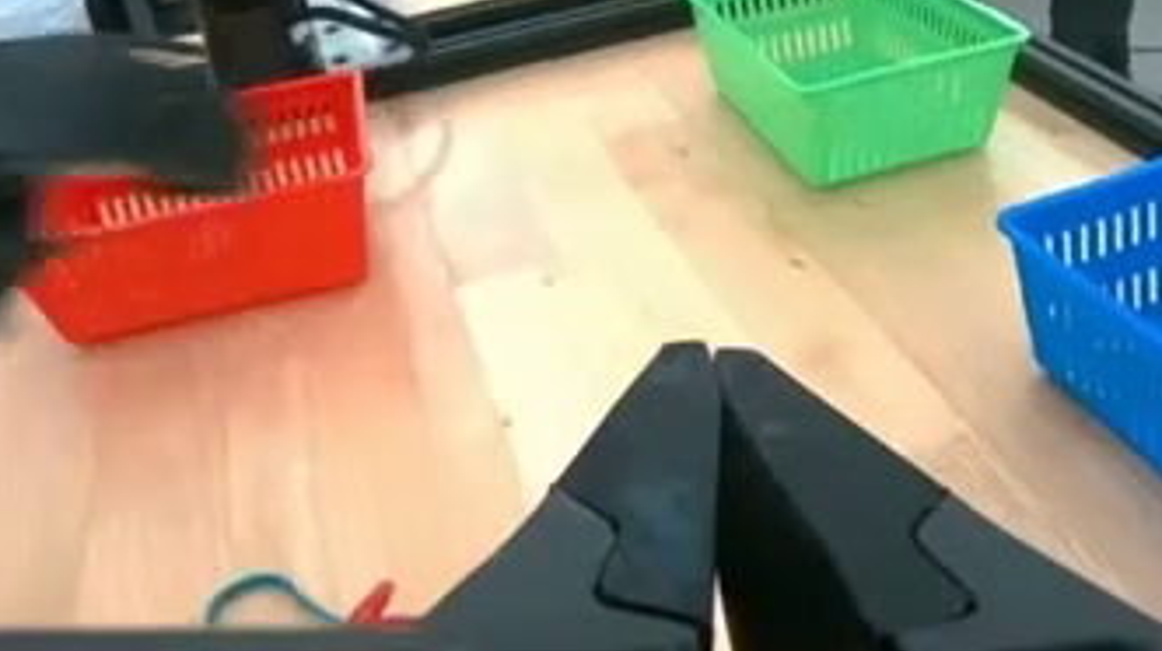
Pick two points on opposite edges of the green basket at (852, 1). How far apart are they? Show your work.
Actual size: about 14.3 cm
Edges: (722, 93), (1018, 24)
Size in pixels = sqrt((1018 - 722)^2 + (93 - 24)^2) = 304 px
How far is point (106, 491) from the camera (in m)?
0.386
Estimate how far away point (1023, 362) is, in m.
0.391
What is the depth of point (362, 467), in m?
0.383
